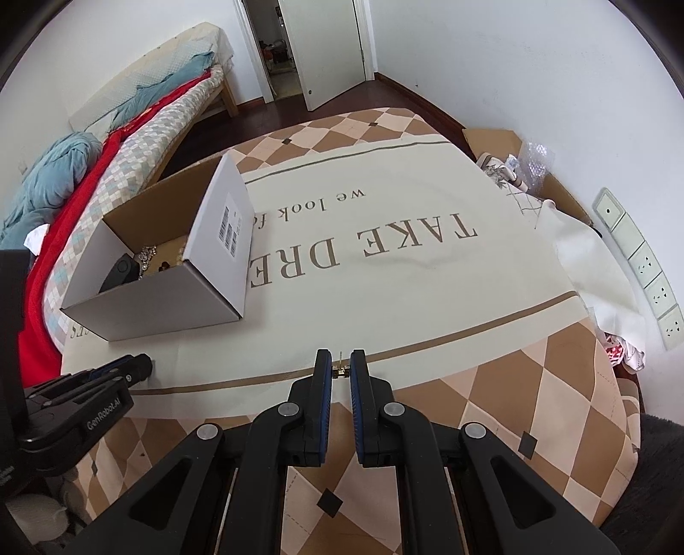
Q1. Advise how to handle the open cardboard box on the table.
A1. Grip it gently by a side wall and keep it upright so that nothing inside spills out.

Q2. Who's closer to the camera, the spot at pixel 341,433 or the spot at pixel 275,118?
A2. spot at pixel 341,433

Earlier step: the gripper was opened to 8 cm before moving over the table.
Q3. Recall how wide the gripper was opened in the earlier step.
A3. 8 cm

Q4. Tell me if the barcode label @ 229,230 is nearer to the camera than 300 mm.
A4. yep

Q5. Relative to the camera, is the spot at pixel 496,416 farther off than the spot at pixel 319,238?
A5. nope

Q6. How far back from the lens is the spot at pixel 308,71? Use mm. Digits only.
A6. 1207

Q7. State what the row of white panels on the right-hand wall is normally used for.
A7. Plugging in electrical devices

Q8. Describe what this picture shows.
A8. A black two-fingered gripper is held over a table with a printed, checkered cover, where an open cardboard box holds a few small items, with a bed and a doorway in the background.

